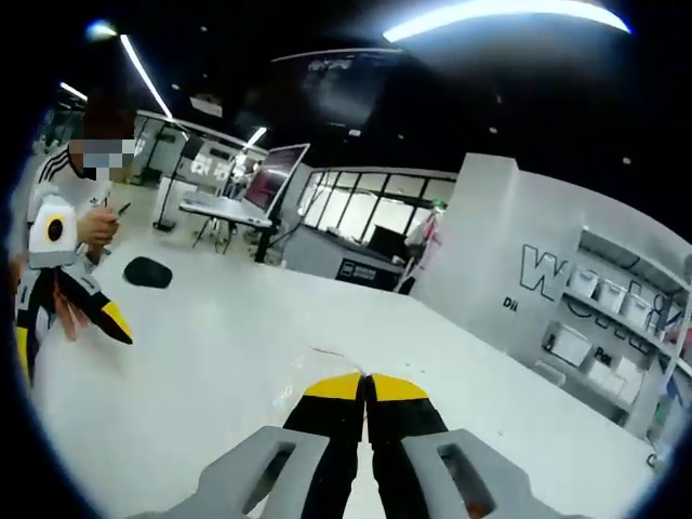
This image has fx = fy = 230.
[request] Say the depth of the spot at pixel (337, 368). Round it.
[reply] 33cm
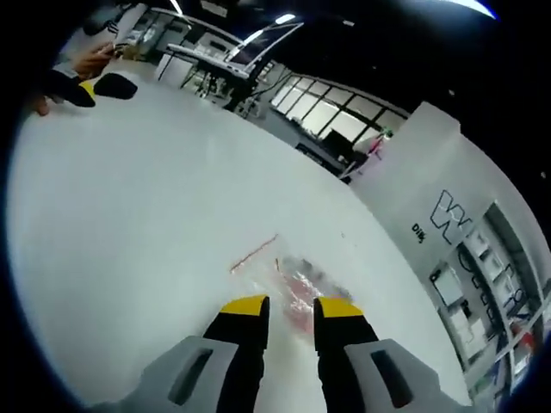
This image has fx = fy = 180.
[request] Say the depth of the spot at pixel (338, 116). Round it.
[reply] 366cm
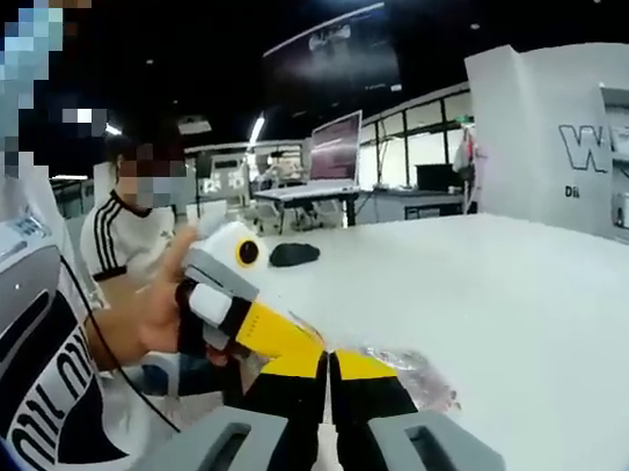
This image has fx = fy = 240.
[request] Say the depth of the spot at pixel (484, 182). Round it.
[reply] 222cm
